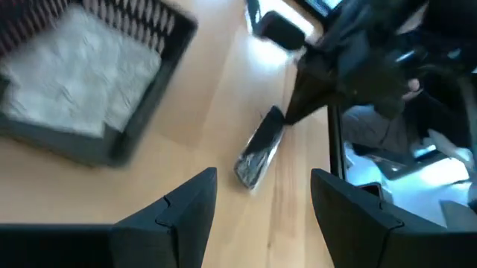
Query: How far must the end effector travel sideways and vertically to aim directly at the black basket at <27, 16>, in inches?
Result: 6 in left, 3 in up.
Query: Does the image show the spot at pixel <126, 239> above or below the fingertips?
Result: Below.
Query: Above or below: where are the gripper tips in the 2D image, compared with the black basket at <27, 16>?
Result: Below.
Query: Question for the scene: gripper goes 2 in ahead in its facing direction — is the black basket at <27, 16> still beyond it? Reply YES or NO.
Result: YES.
